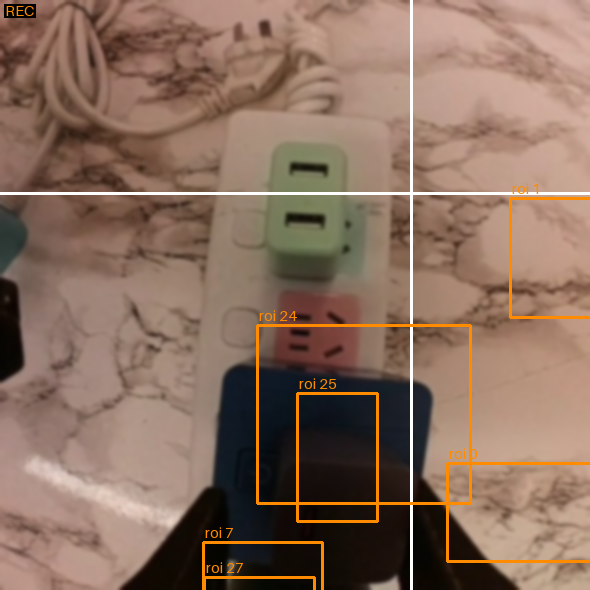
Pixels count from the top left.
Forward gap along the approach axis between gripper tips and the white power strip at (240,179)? 125 millimetres
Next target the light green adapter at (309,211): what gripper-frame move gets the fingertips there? 1 millimetre right, 50 millimetres up, 71 millimetres forward
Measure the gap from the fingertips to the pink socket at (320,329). 89 millimetres
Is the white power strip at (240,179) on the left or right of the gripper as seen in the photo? left
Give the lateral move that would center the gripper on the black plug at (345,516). 7 millimetres right
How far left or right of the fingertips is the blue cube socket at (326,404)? 5 millimetres right
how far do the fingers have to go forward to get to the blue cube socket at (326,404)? 26 millimetres
